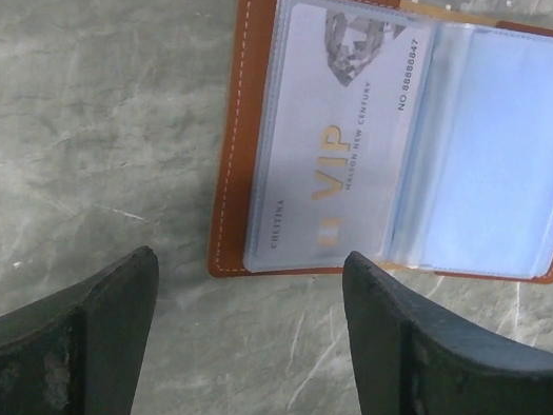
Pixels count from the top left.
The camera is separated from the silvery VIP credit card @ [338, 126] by sixteen centimetres.
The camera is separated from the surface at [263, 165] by sixteen centimetres.
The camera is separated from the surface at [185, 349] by eighteen centimetres.
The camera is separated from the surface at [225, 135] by fifteen centimetres.
